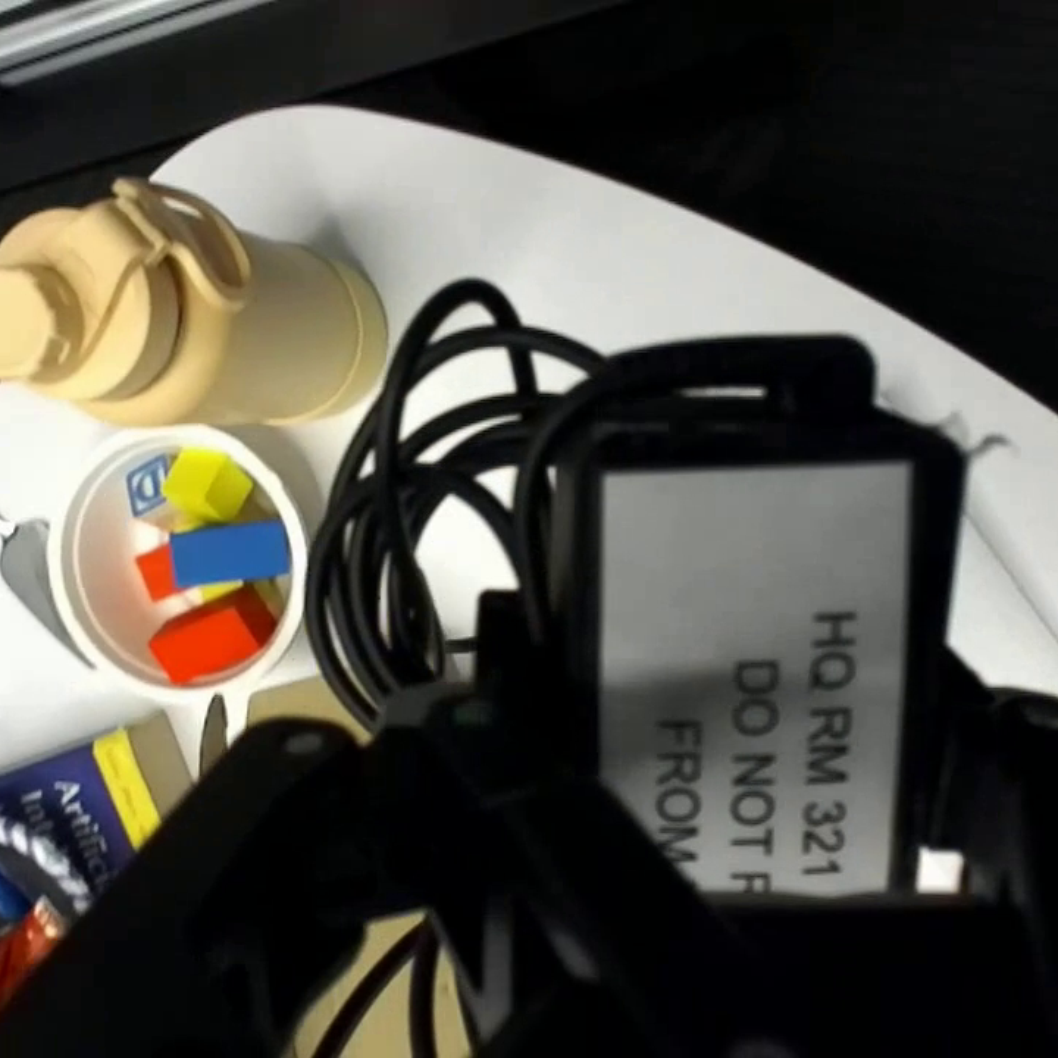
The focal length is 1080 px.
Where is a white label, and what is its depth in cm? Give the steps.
Location: (757, 553)
Edge pixels: (600, 672), (902, 679)
Apparent span = √((902 − 600)² + (679 − 672)²) = 302 px
True span ≈ 3.8 cm
Depth = focal length × true span ÷ apparent span = 1080 × 3.8 ÷ 302 = 13.6 cm
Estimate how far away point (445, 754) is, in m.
0.12
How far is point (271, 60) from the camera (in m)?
0.61
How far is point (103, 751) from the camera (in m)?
0.63
